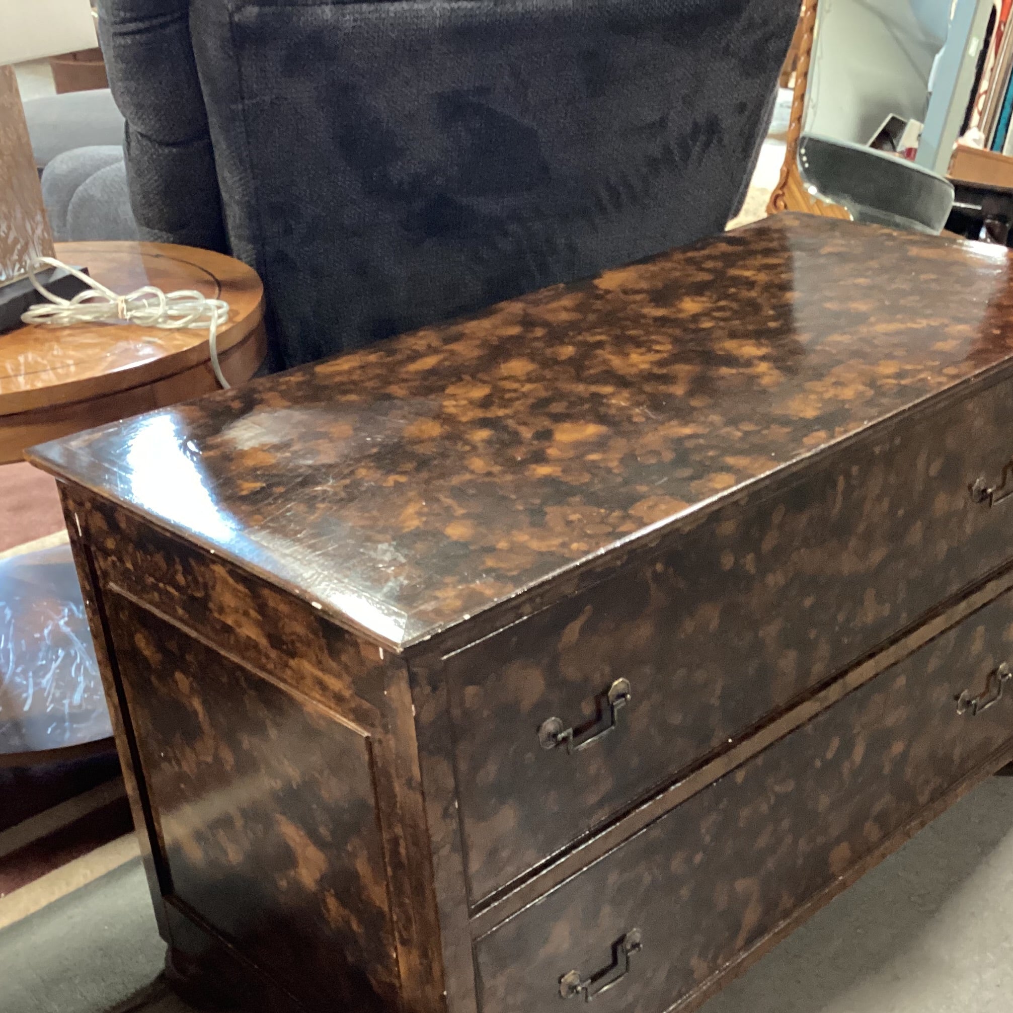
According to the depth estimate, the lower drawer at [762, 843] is 2.0 m from the camera.
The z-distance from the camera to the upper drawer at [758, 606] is 1.9 m.
